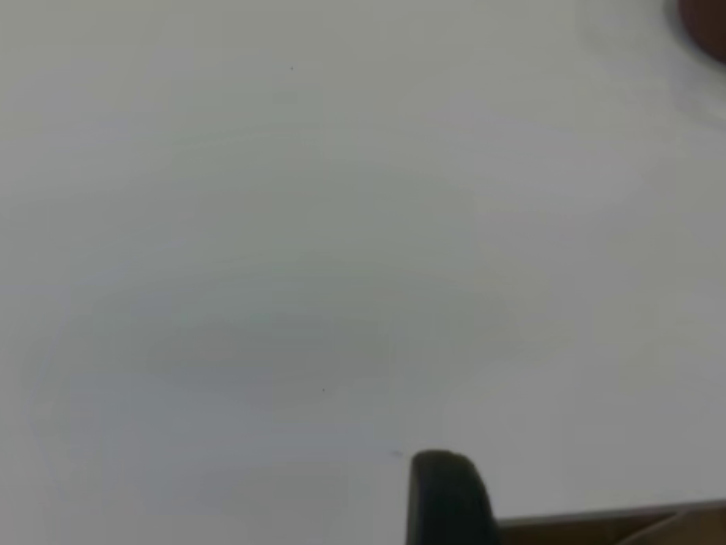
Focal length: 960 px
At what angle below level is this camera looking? 64 degrees
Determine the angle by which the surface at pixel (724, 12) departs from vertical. 2 degrees
